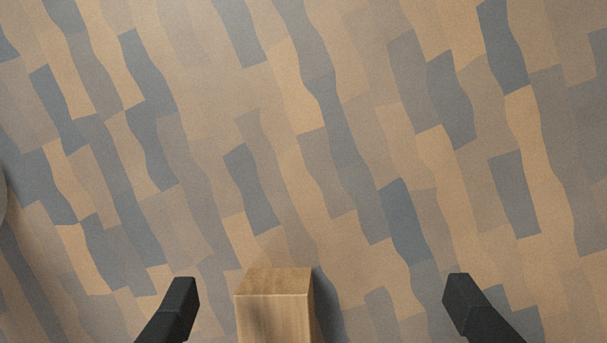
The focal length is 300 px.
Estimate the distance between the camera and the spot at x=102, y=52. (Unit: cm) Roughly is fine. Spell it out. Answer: Seventeen centimetres
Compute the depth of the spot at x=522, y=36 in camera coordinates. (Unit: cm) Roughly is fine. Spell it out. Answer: Fifteen centimetres
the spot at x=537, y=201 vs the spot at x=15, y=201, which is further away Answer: The spot at x=15, y=201
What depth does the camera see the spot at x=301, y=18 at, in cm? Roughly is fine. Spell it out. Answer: Sixteen centimetres
